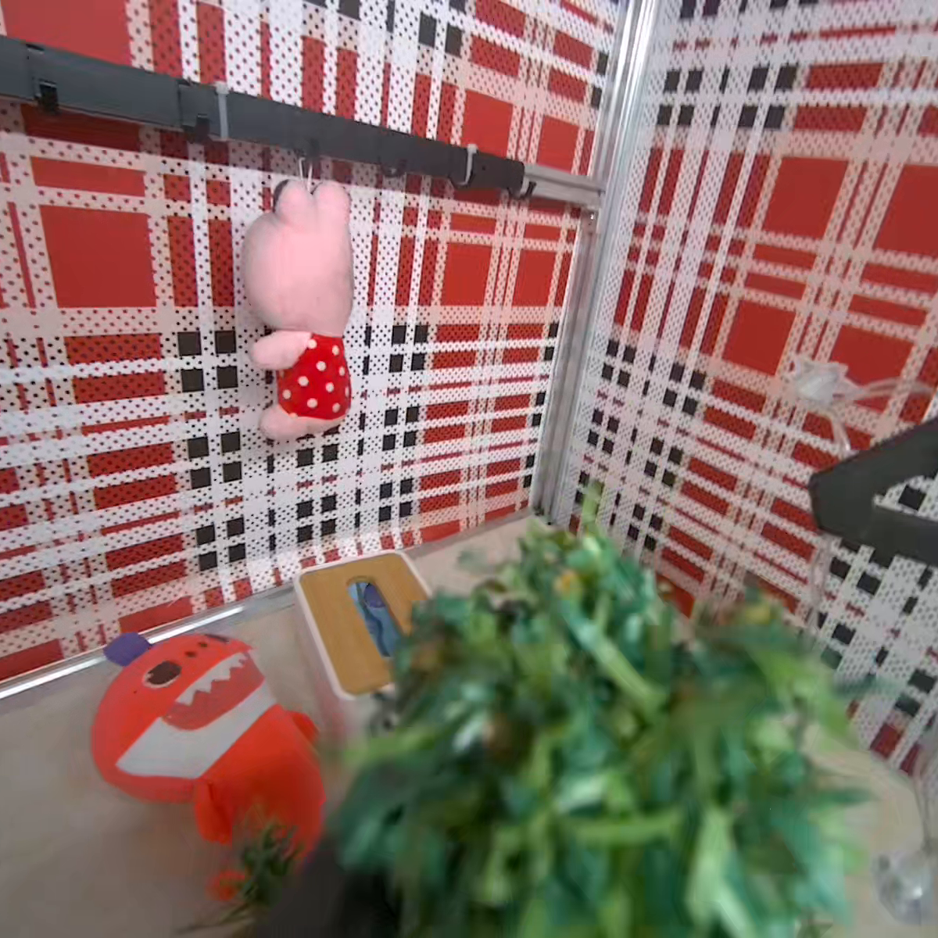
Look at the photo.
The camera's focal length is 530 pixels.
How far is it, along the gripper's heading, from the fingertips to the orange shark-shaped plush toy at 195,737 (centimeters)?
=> Around 18.4 cm.
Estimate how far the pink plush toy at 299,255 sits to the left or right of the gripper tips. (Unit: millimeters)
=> 160 mm left.
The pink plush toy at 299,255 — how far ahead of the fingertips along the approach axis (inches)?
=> Around 14.9 in.
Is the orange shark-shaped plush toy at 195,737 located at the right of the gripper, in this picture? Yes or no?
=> No.
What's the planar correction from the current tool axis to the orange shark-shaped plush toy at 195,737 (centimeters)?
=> 21.4 cm left, then 23.6 cm down.
